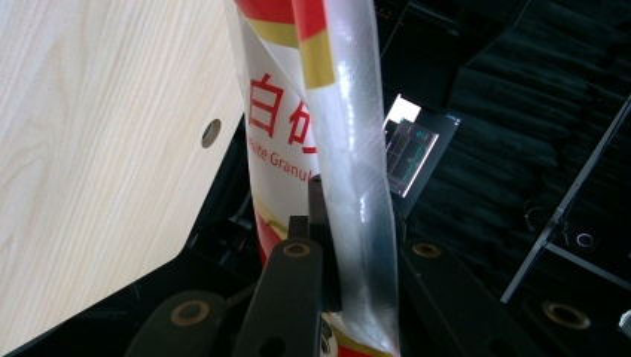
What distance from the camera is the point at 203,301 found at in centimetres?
6.1

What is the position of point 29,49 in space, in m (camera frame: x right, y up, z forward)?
(-0.181, 0.082, 0.204)

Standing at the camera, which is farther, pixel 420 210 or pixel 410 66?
pixel 420 210

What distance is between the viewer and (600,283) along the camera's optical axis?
6.280 ft

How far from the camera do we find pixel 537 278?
1939mm

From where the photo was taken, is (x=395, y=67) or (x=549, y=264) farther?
(x=549, y=264)

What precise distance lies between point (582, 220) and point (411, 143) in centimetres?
117.4

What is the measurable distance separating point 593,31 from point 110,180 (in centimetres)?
246.8

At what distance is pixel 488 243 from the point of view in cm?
195.7

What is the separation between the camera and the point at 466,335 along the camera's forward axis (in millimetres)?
51

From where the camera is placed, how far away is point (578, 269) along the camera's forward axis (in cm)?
191.5

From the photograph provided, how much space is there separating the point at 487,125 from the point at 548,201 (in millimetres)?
582

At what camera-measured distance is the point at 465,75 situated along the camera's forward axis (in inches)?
73.54

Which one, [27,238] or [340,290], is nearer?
[340,290]

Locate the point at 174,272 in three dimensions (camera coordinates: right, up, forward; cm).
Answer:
(-57.2, -38.6, 132.3)

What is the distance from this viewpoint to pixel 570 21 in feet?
5.957

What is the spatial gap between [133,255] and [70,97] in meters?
0.271

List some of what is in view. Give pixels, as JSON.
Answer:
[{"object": "bag", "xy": [313, 149]}]
